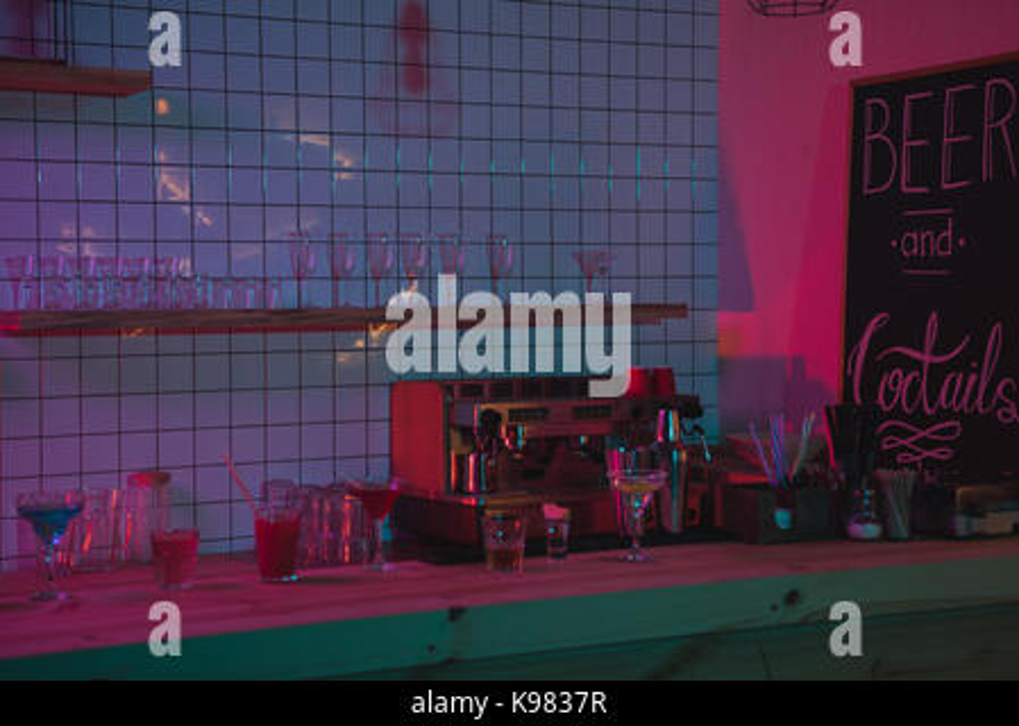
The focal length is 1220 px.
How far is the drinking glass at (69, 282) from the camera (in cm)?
308.2
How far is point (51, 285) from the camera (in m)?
3.078
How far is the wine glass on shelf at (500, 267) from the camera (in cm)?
359.6
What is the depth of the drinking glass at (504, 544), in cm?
295.9
